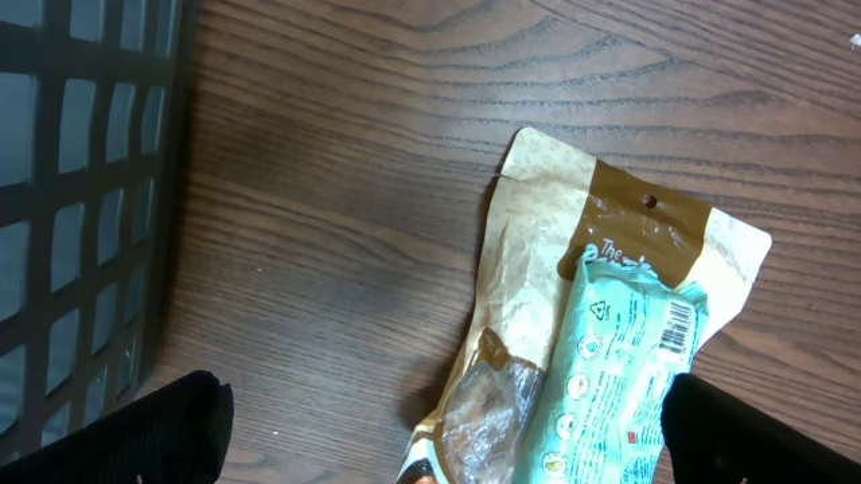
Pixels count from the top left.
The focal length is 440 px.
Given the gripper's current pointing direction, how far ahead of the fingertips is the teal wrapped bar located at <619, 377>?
86 mm
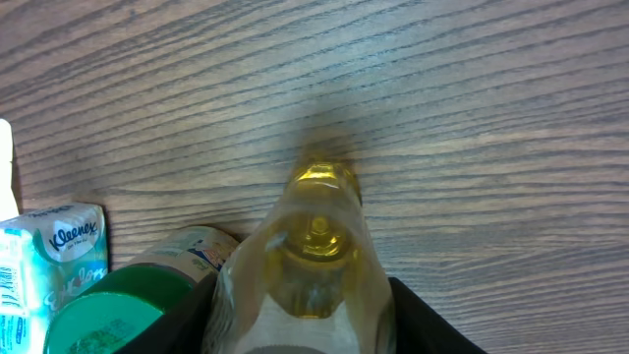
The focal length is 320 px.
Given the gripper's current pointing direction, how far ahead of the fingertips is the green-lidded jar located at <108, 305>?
17 mm
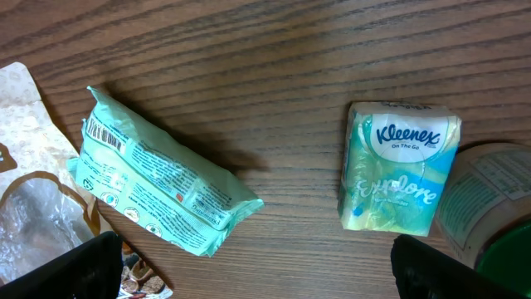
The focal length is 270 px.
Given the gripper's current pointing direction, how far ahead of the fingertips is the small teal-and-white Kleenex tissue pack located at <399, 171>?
52 mm
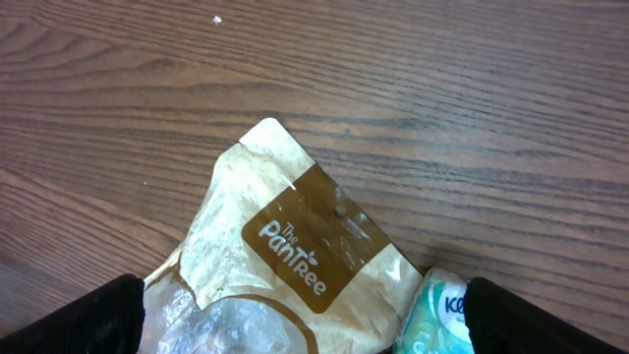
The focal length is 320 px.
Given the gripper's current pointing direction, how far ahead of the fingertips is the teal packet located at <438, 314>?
54 mm
